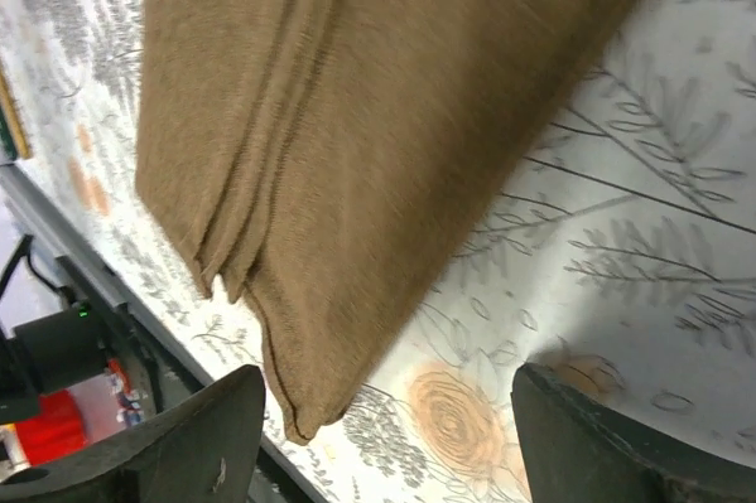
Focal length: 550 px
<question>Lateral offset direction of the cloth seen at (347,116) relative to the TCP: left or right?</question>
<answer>Left.</answer>
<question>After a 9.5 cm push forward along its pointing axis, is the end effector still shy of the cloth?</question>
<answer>No.</answer>
